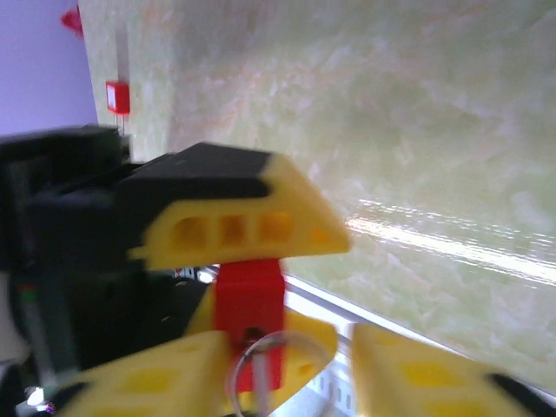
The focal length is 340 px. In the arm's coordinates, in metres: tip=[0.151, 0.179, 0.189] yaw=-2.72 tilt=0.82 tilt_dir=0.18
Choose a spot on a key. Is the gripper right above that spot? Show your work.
Key: at (259, 347)
Spot straight below the gripper: (289, 340)
Error right in the image ≈ -0.007 m
Error up in the image ≈ -0.003 m
Image right, in the arm's axes = (cos(yaw), sin(yaw)) = (cos(-2.72), sin(-2.72)) = (-0.912, -0.409)
Image up, in the arm's axes = (-sin(yaw), cos(yaw)) = (0.409, -0.912)
Move = error right × image right + error up × image up = -0.007 × (-0.912, -0.409) + (-0.003) × (0.409, -0.912) = (0.005, 0.006) m
New position = tip + move = (0.151, 0.179) + (0.005, 0.006) = (0.156, 0.185) m
Distance to move = √(0.005² + 0.006²) = 0.008 m
Lined up (within 0.02 m)? 0.008 < 0.02, so yes
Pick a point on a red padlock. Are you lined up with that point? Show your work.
Red padlock: at (249, 295)
Spot straight below the gripper: (289, 340)
Error right in the image ≈ -0.008 m
Error up in the image ≈ 0.014 m
Image right, in the arm's axes = (cos(yaw), sin(yaw)) = (cos(-2.72), sin(-2.72)) = (-0.912, -0.409)
Image up, in the arm's axes = (-sin(yaw), cos(yaw)) = (0.409, -0.912)
Move = error right × image right + error up × image up = -0.008 × (-0.912, -0.409) + 0.014 × (0.409, -0.912) = (0.013, -0.009) m
New position = tip + move = (0.151, 0.179) + (0.013, -0.009) = (0.164, 0.170) m
Distance to move = √(0.013² + (-0.009)²) = 0.016 m
Lined up (within 0.02 m)? 0.016 < 0.02, so yes
